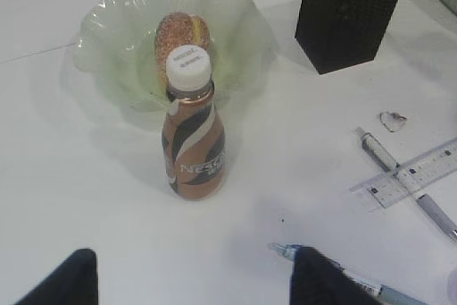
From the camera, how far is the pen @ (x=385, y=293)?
roughly 36.9cm

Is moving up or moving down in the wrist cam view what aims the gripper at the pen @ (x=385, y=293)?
down

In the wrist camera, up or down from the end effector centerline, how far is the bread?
up 3.7cm

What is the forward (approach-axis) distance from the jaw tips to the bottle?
roughly 23.4cm

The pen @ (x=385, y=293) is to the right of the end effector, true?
yes

